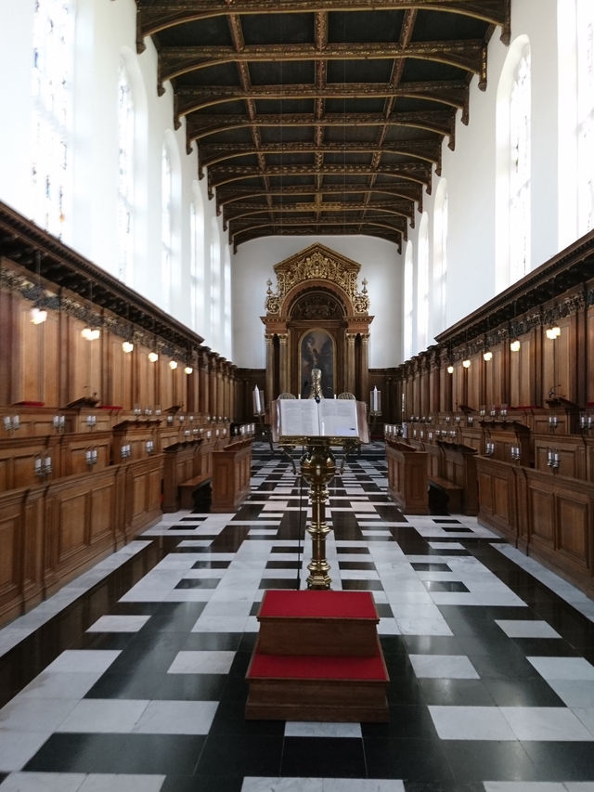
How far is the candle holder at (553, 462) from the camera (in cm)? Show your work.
Edges: (553, 450), (553, 472)
Real size ≈ 25.7 cm
Size in the image = 472 - 450 = 22 px
Focal length ≈ 560 px
Distance = focal length × real size / size in the image = 560 × 25.7 / 22 = 654.2 cm
